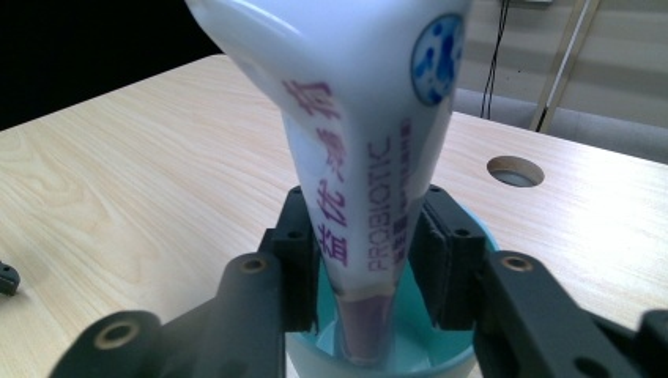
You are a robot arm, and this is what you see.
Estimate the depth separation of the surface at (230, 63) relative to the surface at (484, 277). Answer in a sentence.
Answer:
That's about 523 millimetres.
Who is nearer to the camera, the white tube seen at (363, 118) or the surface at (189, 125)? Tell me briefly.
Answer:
The white tube seen at (363, 118), it seems.
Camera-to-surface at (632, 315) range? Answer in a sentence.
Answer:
That's 207 millimetres.
